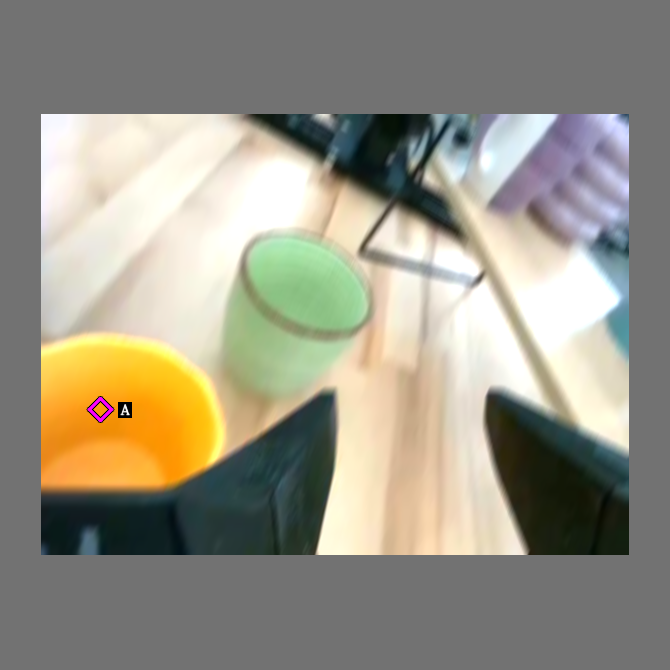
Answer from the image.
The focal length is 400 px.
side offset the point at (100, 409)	left: 6.0 inches
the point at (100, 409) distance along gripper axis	3.1 inches
